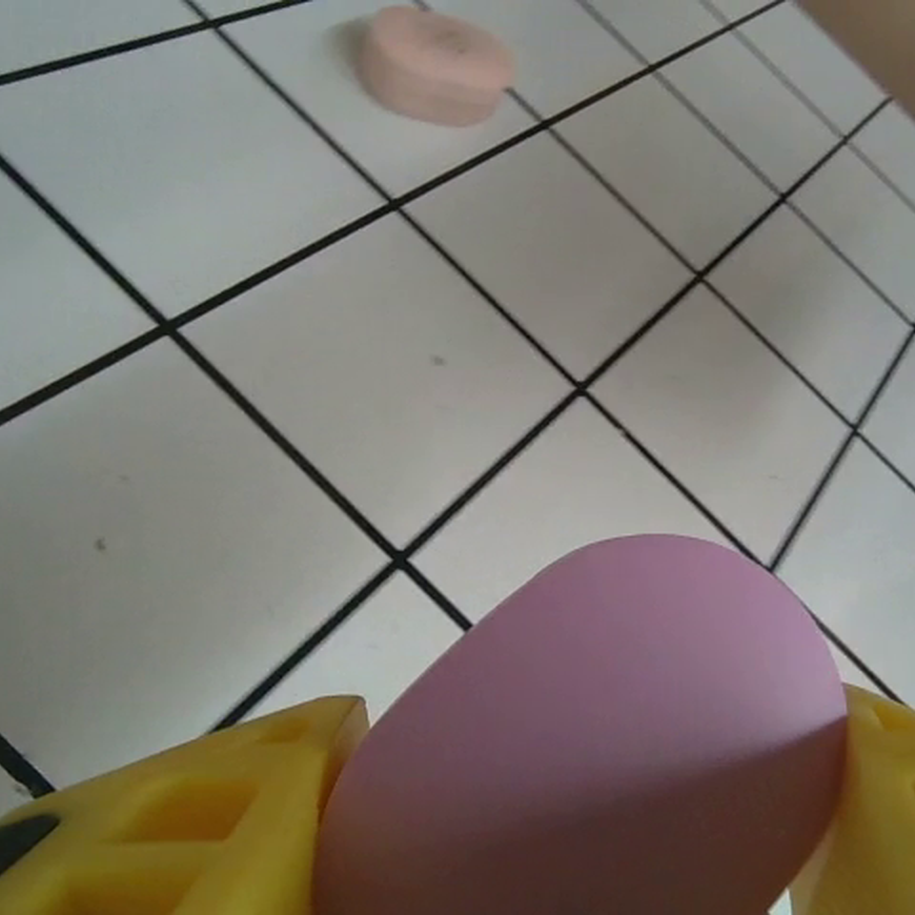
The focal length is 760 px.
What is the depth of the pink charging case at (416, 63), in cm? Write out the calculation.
Actual size ≈ 6.0 cm
Edge pixels: (360, 49), (508, 86)
Size in the image = √((508 - 360)² + (86 - 49)²) = 153 px
Distance from the camera = focal length × actual size / size in the image = 760 × 6.0 / 153 = 29.8 cm
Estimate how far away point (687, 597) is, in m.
0.078
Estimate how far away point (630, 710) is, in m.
0.073
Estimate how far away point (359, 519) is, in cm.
22.7
